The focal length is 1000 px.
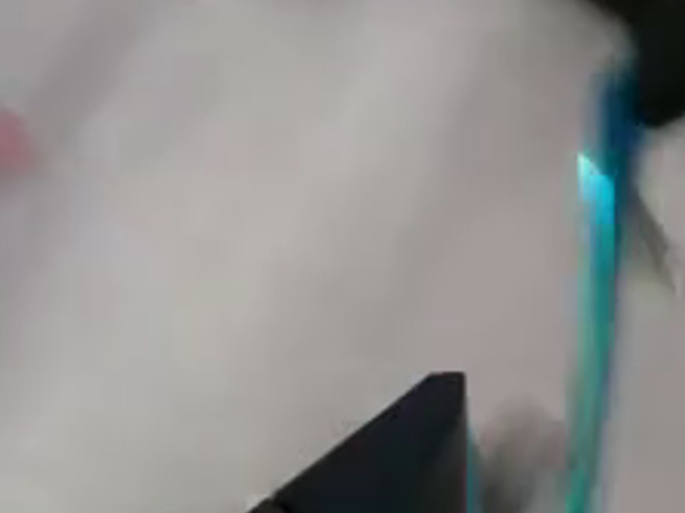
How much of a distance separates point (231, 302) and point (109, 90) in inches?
4.00

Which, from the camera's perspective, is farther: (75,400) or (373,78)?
(373,78)

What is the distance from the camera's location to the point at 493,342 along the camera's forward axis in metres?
0.40

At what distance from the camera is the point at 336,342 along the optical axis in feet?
1.20

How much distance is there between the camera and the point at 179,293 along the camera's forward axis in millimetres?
353

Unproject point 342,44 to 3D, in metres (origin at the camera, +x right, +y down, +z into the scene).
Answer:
(0.002, -0.100, 0.477)

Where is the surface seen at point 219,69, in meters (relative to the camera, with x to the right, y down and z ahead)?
(-0.049, -0.079, 0.432)

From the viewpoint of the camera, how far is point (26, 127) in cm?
37.1

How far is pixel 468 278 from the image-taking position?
413mm

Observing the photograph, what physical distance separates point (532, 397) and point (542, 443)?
21 mm

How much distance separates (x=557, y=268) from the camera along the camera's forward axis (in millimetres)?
441

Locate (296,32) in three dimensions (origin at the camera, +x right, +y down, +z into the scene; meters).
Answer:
(-0.019, -0.103, 0.469)

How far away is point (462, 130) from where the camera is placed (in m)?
0.47

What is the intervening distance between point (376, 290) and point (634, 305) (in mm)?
132

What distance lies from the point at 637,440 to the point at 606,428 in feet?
0.05

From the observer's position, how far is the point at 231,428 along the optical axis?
12.89 inches

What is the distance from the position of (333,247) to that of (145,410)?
0.345ft

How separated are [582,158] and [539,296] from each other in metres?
0.11

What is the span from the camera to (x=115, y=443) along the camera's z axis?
311 mm
